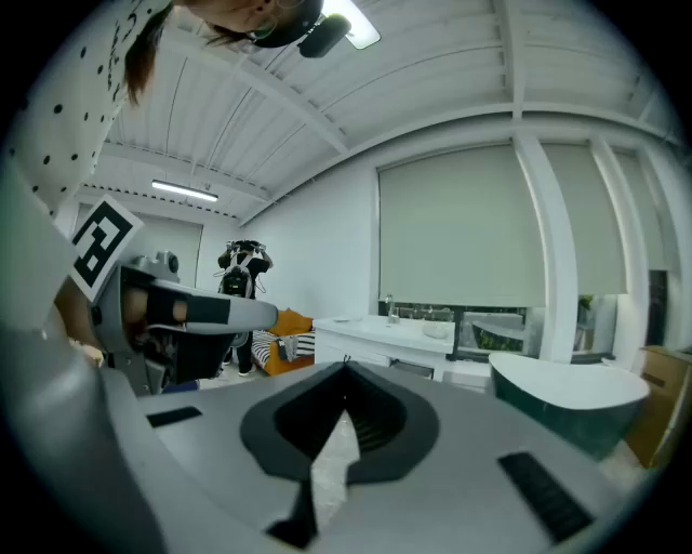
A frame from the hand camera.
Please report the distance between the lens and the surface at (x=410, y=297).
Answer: 1.50 meters
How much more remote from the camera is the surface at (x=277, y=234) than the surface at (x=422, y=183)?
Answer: 1.18 meters
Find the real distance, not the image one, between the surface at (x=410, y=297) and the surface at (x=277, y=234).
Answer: 2.37 meters
